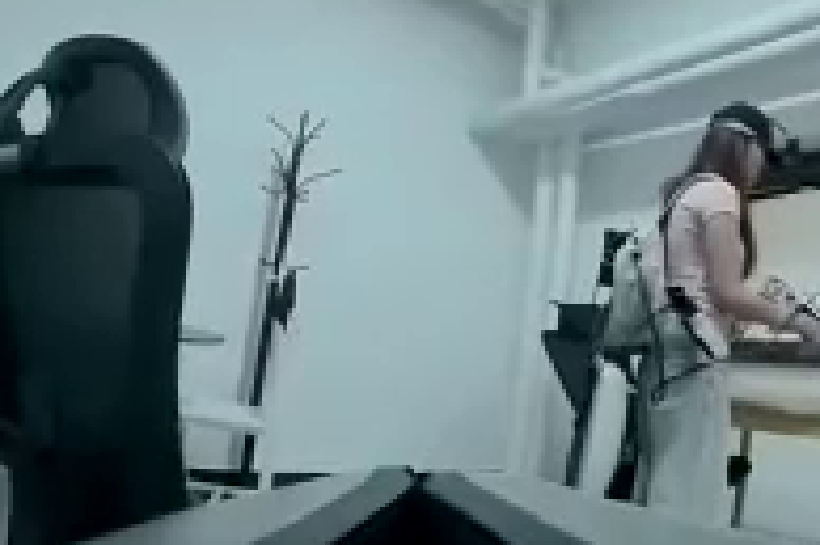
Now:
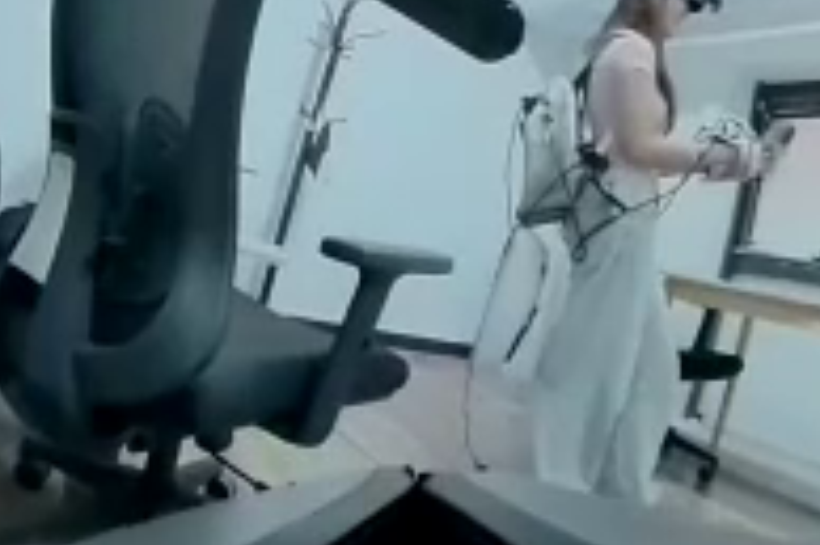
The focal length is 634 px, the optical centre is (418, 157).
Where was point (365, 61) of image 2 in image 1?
[324, 203]
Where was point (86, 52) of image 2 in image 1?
[11, 311]
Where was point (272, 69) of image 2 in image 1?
[222, 230]
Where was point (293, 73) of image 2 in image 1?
[249, 223]
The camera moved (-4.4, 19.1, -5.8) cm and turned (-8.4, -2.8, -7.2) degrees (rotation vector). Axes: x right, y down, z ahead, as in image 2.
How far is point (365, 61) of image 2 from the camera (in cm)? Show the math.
Same point in image 1: (324, 203)
Lens distortion: small
Without the rotation = (324, 203) rotated by (8.4, 2.8, 7.2) degrees = (356, 100)
Disparity in y = 100 - 61 = 39 px
Pixels from centre = 100 - 157 = -57 px
Depth = (focal length * move down - pixels from centre * move ahead) / disparity = (634 * 19.1 - (-57) * (-5.8)) / 39 = (12109.4 - 330.6) / 39 = 11778.8 / 39 = 302.0 cm
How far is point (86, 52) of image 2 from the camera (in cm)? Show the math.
Same point in image 1: (11, 311)
Lens distortion: too large to triangulate
Depth ≈ 84.4 cm
